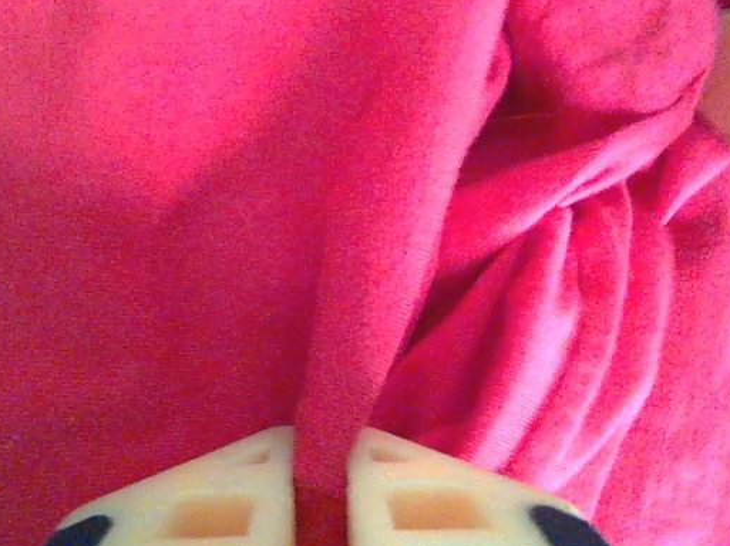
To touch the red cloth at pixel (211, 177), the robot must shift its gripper 0.022 m to the left, 0.035 m up and 0.040 m forward.
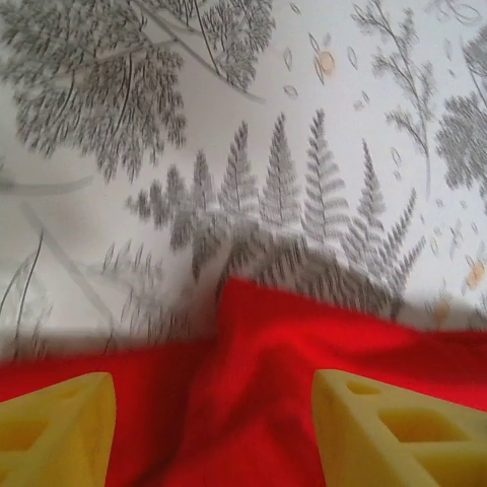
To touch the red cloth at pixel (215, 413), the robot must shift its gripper 0.001 m to the right, 0.035 m down and 0.023 m forward.
